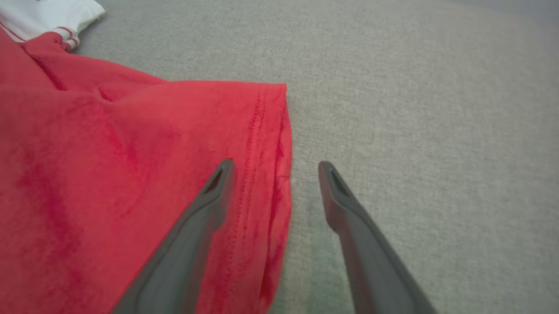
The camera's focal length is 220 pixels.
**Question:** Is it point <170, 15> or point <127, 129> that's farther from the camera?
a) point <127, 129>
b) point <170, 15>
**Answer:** b) point <170, 15>

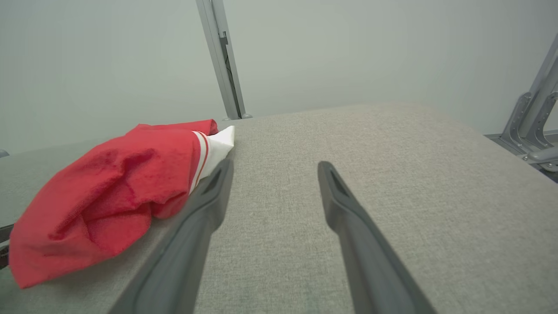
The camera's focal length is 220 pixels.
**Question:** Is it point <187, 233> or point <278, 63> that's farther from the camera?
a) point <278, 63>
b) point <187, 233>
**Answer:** a) point <278, 63>

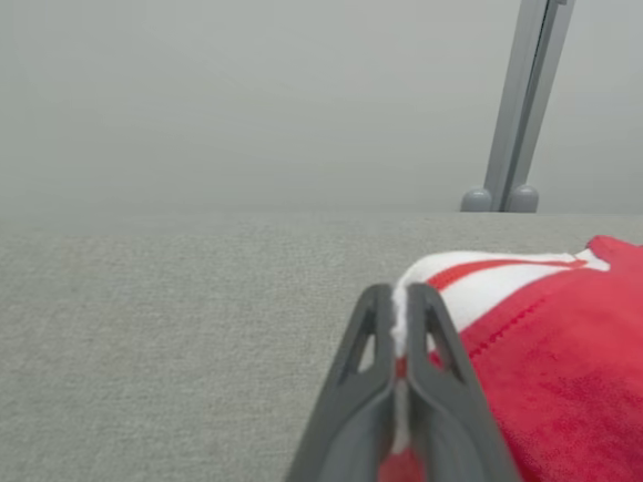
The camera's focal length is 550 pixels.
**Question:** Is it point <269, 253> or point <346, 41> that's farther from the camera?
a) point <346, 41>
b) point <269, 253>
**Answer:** a) point <346, 41>

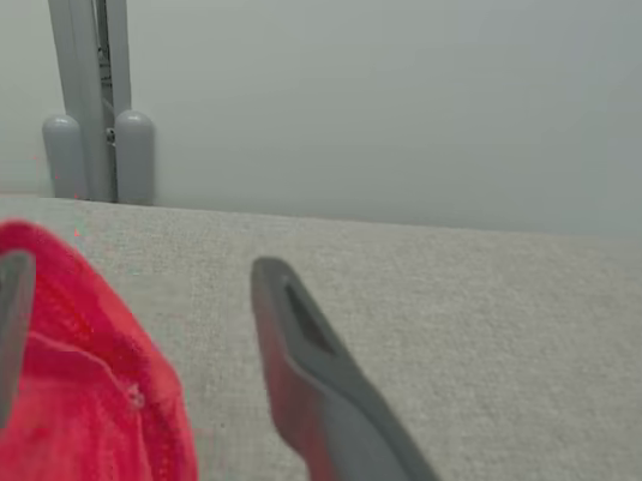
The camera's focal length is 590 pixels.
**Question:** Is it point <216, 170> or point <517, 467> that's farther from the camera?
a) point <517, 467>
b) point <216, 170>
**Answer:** b) point <216, 170>

